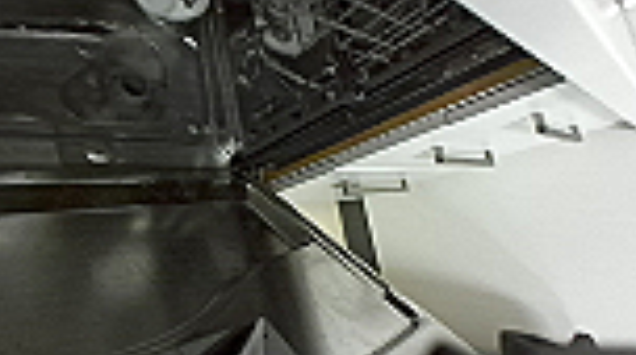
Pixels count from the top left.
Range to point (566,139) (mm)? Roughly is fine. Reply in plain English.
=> Looks like 728mm.
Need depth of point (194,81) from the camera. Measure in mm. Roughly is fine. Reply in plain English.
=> Depth: 872mm.
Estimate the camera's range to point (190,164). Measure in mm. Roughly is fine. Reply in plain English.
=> Maybe 832mm.
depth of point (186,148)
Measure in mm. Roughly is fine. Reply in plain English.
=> It's 843mm away.
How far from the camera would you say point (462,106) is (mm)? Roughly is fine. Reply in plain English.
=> It's about 533mm away.
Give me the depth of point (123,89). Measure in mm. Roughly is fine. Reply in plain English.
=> 798mm, roughly.
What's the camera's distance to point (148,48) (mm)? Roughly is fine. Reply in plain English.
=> 843mm, roughly.
